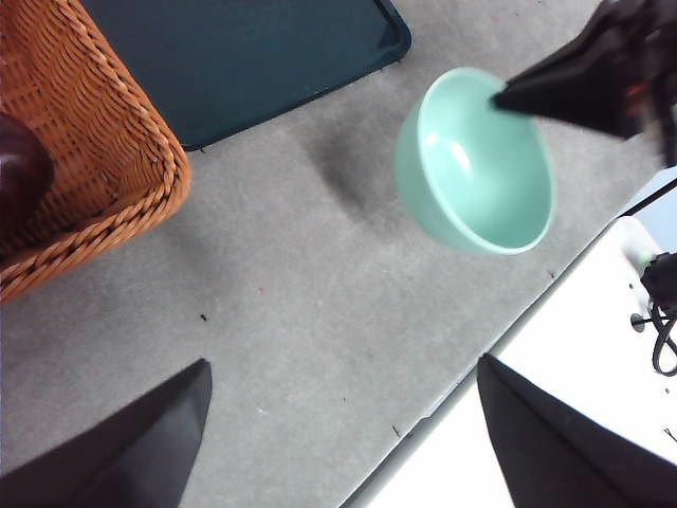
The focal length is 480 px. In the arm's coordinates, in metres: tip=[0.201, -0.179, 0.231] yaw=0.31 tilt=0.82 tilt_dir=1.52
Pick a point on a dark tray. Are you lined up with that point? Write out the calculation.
Dark tray: at (222, 66)
Where the gripper would land if lowered vertically: (231, 422)
Gap right in the picture ≈ -0.031 m
Gap up in the picture ≈ 0.259 m
Picture right, in the arm's axes = (cos(yaw), sin(yaw)) = (cos(0.31), sin(0.31)) = (0.952, 0.305)
Picture up, in the arm's axes = (-sin(yaw), cos(yaw)) = (-0.305, 0.952)
Move = gap right × picture right + gap up × picture up = -0.031 × (0.952, 0.305) + 0.259 × (-0.305, 0.952) = (-0.109, 0.237) m
Target = tip + move = (0.201, -0.179) + (-0.109, 0.237) = (0.092, 0.058) m
Length of the move = √((-0.109)² + 0.237²) = 0.261 m
Lined up (within 0.02 m)? 0.261 ≥ 0.02, so no
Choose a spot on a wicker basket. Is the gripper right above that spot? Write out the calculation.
Wicker basket: at (123, 171)
Where the gripper would land if lowered vertically: (231, 422)
Gap right in the picture ≈ -0.082 m
Gap up in the picture ≈ 0.143 m
Picture right, in the arm's axes = (cos(yaw), sin(yaw)) = (cos(0.31), sin(0.31)) = (0.952, 0.305)
Picture up, in the arm's axes = (-sin(yaw), cos(yaw)) = (-0.305, 0.952)
Move = gap right × picture right + gap up × picture up = -0.082 × (0.952, 0.305) + 0.143 × (-0.305, 0.952) = (-0.122, 0.111) m
Target = tip + move = (0.201, -0.179) + (-0.122, 0.111) = (0.079, -0.068) m
Length of the move = √((-0.122)² + 0.111²) = 0.165 m
Lined up (within 0.02 m)? 0.165 ≥ 0.02, so no
